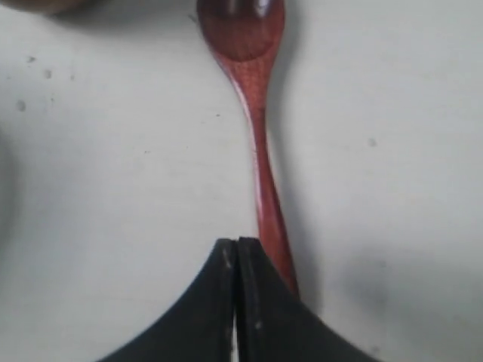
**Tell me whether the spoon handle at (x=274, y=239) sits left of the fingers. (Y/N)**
N

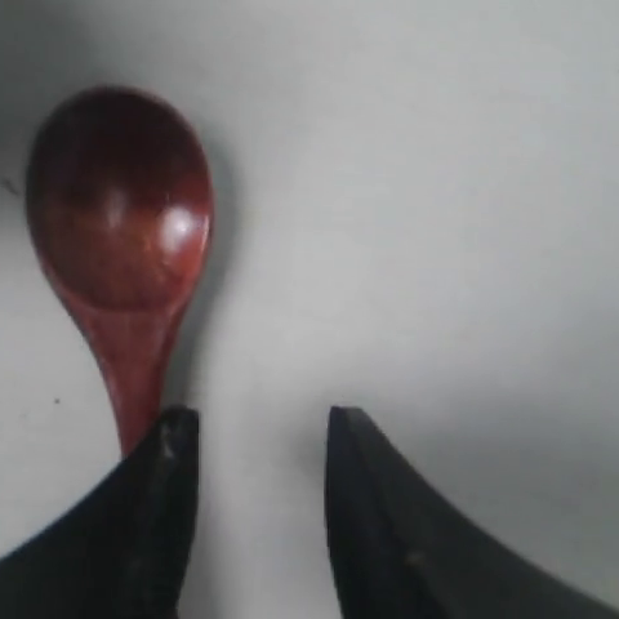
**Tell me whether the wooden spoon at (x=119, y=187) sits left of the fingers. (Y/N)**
Y

